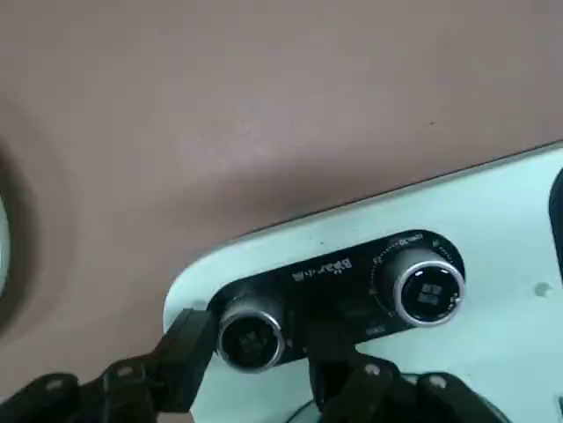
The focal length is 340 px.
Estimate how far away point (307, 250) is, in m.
0.169
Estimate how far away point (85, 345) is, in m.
0.239
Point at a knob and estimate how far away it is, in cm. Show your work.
Position in the image: (251, 338)
Edges: (251, 296), (251, 372)
Size in pixels = 372 − 296 = 76 px
Physical size ≈ 3.4 cm
Distance = focal length × physical size / size in pixels = 340 × 3.4 / 76 = 15.2 cm
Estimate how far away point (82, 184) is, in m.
0.223
